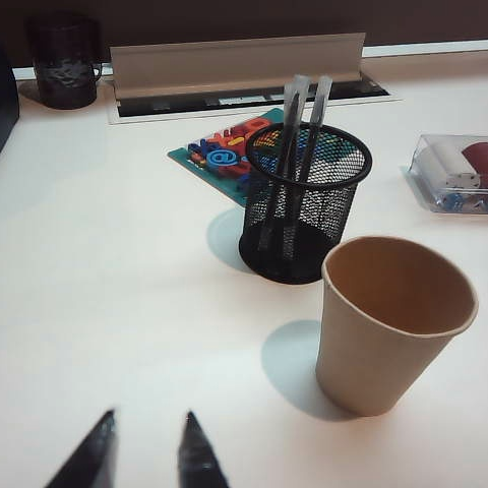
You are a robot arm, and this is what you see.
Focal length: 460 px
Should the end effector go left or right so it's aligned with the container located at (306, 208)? Right, that's it.
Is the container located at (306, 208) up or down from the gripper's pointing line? Go down.
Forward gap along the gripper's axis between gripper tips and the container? Looks like 229 mm.
